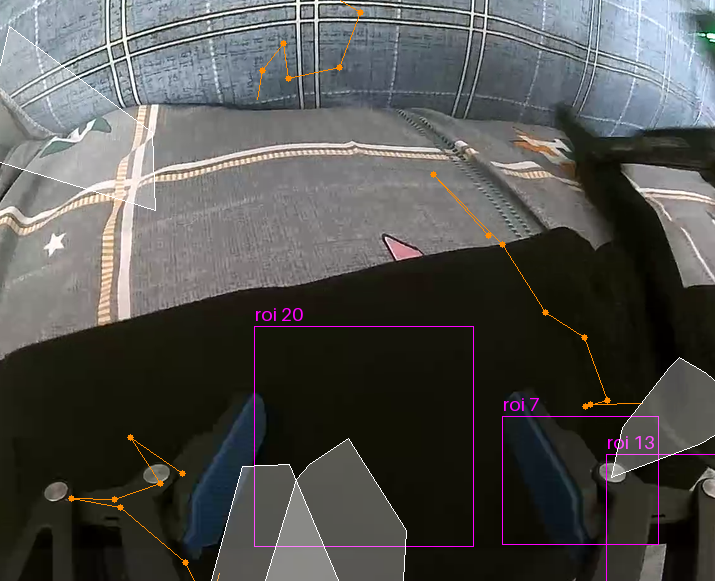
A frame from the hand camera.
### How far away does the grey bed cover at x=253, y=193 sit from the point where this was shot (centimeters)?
Close to 21.3 cm.

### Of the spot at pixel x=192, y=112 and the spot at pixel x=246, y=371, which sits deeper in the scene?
It's the spot at pixel x=192, y=112.

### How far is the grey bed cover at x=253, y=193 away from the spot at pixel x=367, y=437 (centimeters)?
About 15.2 cm apart.

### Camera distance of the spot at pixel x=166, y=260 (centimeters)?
Close to 17.6 cm.

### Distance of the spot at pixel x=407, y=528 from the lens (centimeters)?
10.3 cm or so.

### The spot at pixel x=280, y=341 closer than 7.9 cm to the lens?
No

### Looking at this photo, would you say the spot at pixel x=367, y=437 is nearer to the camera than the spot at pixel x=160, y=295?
Yes

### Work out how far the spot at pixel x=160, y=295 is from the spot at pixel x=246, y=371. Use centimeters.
My estimate is 6.9 cm.

